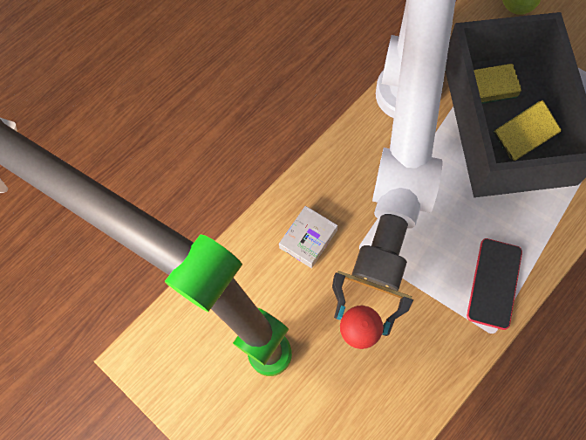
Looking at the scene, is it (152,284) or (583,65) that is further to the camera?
(152,284)

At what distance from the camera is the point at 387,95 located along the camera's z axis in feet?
3.92

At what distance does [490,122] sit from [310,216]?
0.40 metres

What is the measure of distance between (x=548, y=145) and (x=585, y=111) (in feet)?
0.39

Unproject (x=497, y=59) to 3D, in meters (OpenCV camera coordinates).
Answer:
(0.412, -0.323, 1.249)

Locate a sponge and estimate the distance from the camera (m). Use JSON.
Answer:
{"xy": [497, 83], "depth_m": 1.199}

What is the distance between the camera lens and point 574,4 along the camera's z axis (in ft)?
4.23

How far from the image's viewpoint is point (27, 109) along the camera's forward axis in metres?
2.00

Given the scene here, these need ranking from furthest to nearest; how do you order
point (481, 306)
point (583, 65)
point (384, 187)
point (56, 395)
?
point (56, 395)
point (583, 65)
point (481, 306)
point (384, 187)

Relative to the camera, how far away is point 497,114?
120.8cm

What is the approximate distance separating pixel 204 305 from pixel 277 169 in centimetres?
128.5

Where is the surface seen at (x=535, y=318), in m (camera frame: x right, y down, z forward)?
(0.675, 0.273, 1.718)

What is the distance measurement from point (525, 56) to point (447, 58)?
169 millimetres

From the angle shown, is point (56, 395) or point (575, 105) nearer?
point (575, 105)

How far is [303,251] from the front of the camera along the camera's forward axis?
1.10 metres

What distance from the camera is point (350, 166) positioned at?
3.892 ft

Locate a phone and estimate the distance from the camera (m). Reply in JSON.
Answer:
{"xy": [494, 284], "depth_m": 1.091}

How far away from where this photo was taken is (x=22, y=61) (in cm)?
205.6

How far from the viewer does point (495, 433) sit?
63.89 inches
